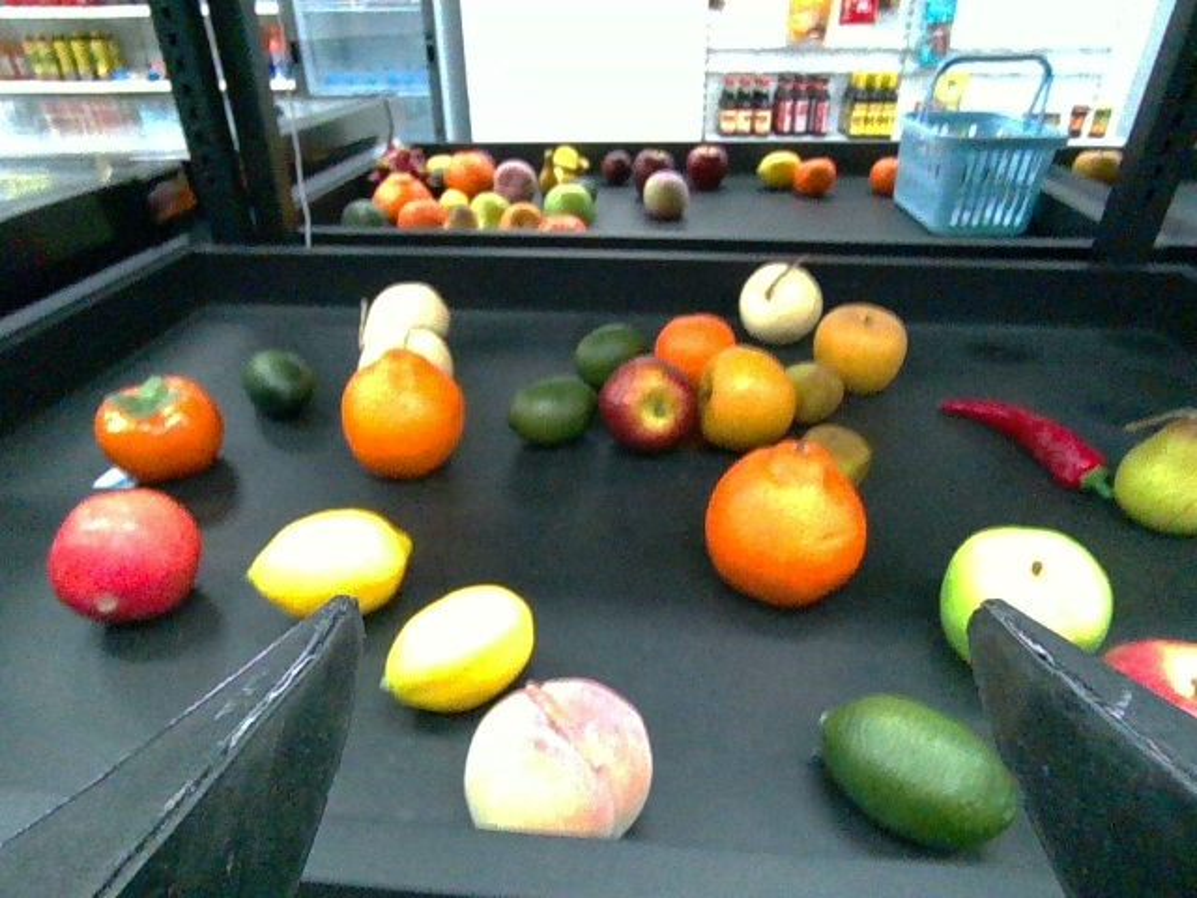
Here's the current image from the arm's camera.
With x set to the lemon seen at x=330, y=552's center column, would img[:, x:] contain the red apple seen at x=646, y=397's center?
Answer: Yes
If we want the lemon and the red apple less likely to touch, which way should the lemon be nudged sideways in the picture, left or right?
Answer: Left
Scanning the photo bottom row first and moving up, which gets encountered earlier, the red apple or the lemon?
Answer: The lemon
Sorting by position in the frame with the highest in the image listed first, which of the red apple or the lemon comes first?
Answer: The red apple
